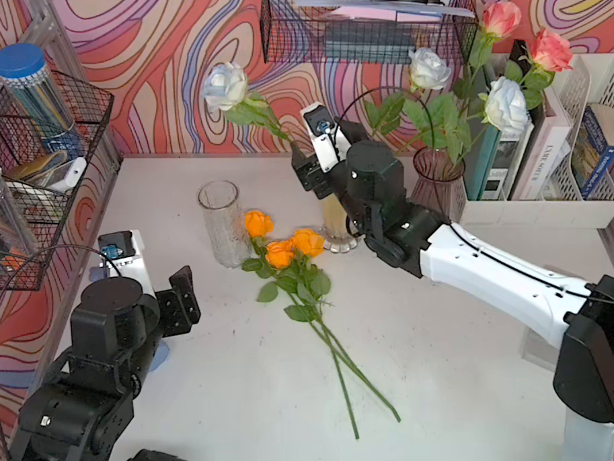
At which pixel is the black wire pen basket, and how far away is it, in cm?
(5, 192), 67.1 cm
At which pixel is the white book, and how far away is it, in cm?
(553, 137), 91.4 cm
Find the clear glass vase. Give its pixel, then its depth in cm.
(224, 219), 90.6 cm
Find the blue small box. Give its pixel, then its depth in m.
(592, 157), 1.030 m
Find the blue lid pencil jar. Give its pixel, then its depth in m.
(23, 66), 0.703 m
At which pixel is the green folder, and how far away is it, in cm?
(485, 136), 89.7 cm
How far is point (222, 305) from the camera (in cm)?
97.8
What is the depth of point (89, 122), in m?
0.823
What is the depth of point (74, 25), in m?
0.986
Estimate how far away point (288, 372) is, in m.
0.912
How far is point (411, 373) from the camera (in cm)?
88.8
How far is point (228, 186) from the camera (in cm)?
92.7
